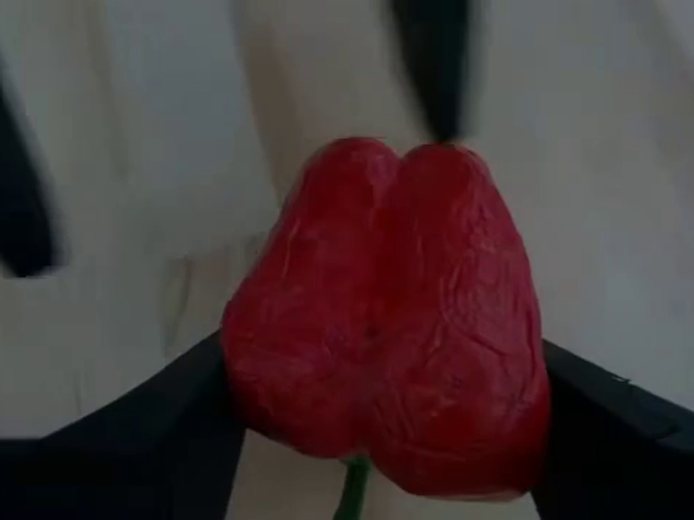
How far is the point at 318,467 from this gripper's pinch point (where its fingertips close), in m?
0.047

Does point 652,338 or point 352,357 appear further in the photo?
point 652,338

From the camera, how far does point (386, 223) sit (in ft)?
0.282

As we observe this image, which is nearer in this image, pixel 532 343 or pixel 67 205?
pixel 532 343

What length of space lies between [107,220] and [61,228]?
16 millimetres

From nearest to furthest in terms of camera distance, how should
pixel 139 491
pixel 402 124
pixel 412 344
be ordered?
1. pixel 139 491
2. pixel 412 344
3. pixel 402 124

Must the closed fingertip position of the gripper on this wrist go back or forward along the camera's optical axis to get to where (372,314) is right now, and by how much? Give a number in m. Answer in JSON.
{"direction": "back", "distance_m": 0.030}

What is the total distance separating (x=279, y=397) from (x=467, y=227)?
0.138 ft

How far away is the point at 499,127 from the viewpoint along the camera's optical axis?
0.152 meters

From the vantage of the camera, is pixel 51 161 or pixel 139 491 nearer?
pixel 139 491

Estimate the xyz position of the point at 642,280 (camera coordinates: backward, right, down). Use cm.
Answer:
(-13.8, 8.5, 0.6)

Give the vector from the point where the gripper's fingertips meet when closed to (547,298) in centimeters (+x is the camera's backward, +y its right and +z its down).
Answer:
(-2.9, 5.1, -0.8)

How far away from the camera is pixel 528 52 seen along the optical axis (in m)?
0.157

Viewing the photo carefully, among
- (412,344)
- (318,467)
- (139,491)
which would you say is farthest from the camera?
(318,467)

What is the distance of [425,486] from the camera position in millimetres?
71

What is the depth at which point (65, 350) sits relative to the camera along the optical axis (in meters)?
0.143

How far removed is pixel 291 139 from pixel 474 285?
98 millimetres

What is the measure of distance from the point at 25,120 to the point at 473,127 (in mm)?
156

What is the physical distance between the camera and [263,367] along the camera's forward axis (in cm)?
7.7

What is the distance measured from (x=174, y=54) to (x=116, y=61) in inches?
0.85

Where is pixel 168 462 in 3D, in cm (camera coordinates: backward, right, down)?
(-6.0, -2.3, 2.6)

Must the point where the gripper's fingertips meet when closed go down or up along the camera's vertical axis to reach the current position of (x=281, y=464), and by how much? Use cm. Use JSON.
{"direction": "down", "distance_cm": 3.9}

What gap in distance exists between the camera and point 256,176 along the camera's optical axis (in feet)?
0.501

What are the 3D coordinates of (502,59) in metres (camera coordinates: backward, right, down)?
(-0.157, 0.051, -0.066)

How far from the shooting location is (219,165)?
0.507ft

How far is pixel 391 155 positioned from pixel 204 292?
8.0 centimetres

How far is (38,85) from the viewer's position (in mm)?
166
